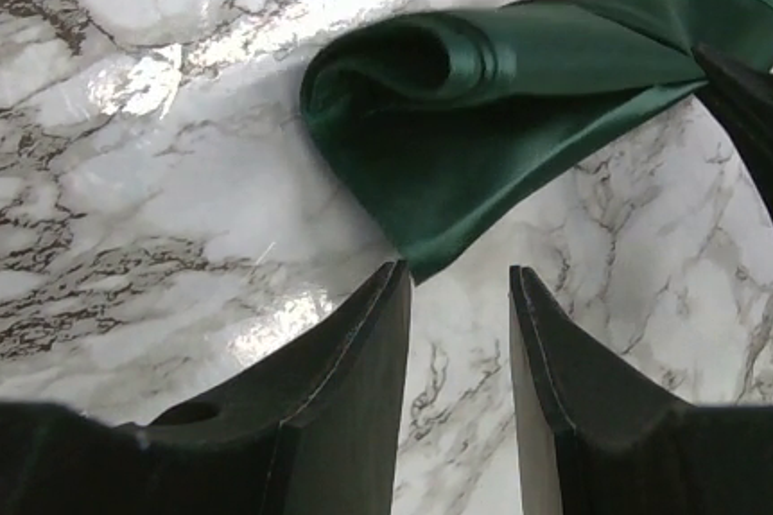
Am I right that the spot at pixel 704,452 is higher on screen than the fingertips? No.
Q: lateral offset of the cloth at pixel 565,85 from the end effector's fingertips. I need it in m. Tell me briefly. Maybe 0.034 meters to the right.
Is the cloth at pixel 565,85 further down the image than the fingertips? No.
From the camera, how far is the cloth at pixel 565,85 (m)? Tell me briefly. Roughly 0.238 meters.
